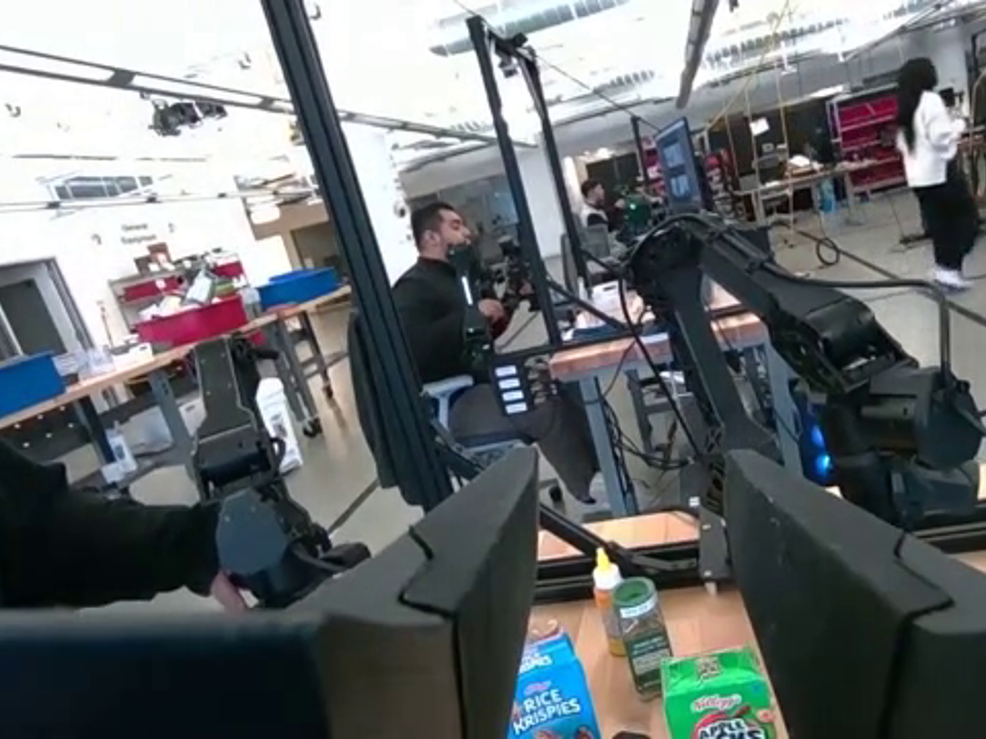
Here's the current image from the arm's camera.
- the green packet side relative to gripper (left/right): Right.
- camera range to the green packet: 47.3 centimeters.
